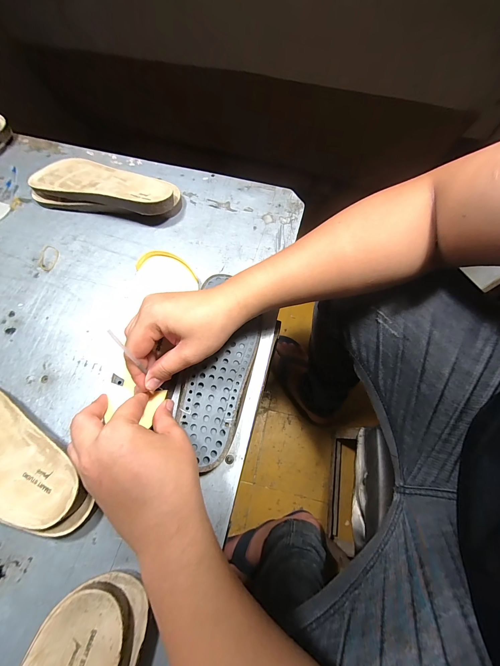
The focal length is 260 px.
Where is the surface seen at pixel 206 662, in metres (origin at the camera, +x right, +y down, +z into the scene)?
(-0.028, 0.215, 0.169)

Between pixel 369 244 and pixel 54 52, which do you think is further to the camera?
pixel 54 52

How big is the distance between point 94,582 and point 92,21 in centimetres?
131.8

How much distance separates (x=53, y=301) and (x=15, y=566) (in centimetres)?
32.8

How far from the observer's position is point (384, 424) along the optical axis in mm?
408

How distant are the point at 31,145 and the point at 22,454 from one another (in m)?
0.613

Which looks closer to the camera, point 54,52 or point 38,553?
point 38,553

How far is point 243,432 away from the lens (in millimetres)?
331

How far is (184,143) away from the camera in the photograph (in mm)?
1107

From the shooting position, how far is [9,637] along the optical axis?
259mm

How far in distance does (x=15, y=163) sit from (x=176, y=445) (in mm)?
652

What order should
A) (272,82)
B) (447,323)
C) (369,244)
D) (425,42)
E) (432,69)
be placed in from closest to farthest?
(369,244) → (447,323) → (425,42) → (432,69) → (272,82)

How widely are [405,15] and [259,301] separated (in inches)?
27.01

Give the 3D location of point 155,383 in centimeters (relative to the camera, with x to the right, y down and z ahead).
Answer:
(-10.8, 5.8, 29.6)

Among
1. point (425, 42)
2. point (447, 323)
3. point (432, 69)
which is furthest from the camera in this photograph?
point (432, 69)

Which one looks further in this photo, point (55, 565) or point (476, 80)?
point (476, 80)

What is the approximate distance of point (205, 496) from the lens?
30.1 centimetres

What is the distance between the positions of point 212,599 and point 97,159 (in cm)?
70.6

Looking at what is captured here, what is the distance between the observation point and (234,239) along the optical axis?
0.448 m

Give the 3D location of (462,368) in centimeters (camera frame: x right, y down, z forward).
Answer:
(27.3, 4.6, 33.2)

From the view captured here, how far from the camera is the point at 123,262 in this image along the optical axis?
427 mm

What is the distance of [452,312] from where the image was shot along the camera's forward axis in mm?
334

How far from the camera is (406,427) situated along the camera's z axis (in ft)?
1.203
